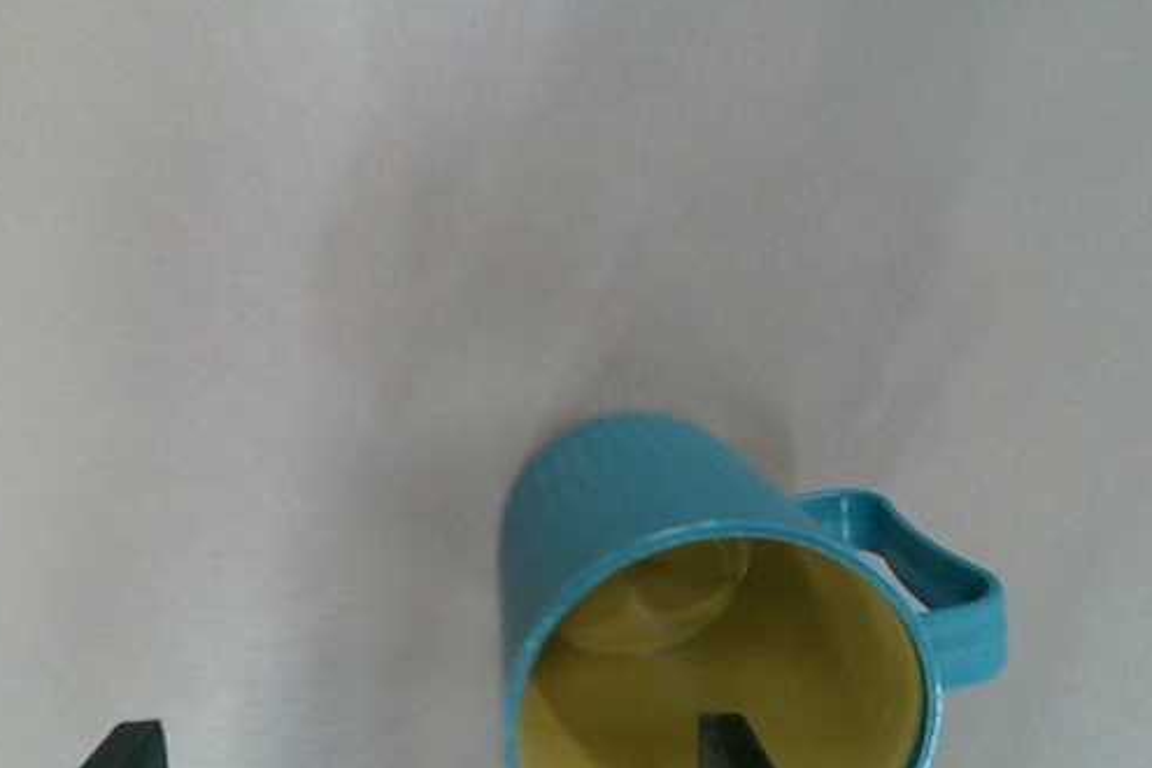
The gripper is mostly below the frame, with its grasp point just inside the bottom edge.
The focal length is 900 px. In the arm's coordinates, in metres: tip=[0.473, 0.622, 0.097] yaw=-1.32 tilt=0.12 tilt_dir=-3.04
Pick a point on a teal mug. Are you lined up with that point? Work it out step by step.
Teal mug: pixel (673, 517)
Spot straight below the gripper: (456, 533)
Offset right in the picture ≈ 0.046 m
Offset up in the picture ≈ 0.034 m
Picture right, in the arm's axes = (cos(yaw), sin(yaw)) = (cos(-1.32), sin(-1.32)) = (0.248, -0.969)
Picture up, in the arm's axes = (-sin(yaw), cos(yaw)) = (0.969, 0.248)
Move = offset right × picture right + offset up × picture up = 0.046 × (0.248, -0.969) + 0.034 × (0.969, 0.248) = (0.044, -0.036) m
Target = tip + move = (0.473, 0.622) + (0.044, -0.036) = (0.517, 0.586) m
Distance to move = √(0.044² + (-0.036)²) = 0.057 m
Lined up (within 0.02 m)? 0.057 ≥ 0.02, so no
